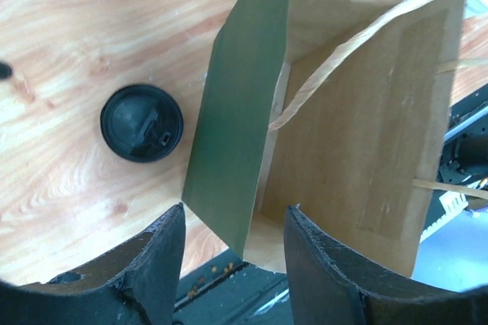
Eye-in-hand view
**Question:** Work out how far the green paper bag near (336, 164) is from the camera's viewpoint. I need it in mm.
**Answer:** The camera is separated from the green paper bag near (336, 164) by 301 mm.

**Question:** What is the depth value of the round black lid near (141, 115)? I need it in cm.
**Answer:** The round black lid near (141, 115) sits 40.0 cm from the camera.

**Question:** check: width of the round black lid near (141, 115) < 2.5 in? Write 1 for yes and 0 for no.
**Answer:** 0

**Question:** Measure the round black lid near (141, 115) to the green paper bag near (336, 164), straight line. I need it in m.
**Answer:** The real-world distance between the round black lid near (141, 115) and the green paper bag near (336, 164) is approximately 0.231 m.

